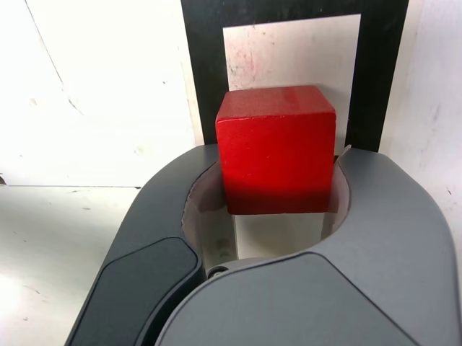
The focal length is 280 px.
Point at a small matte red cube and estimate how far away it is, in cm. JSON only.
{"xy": [276, 131], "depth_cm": 9.5}
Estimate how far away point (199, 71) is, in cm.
14.5
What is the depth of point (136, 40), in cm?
14.1
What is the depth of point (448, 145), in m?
0.147
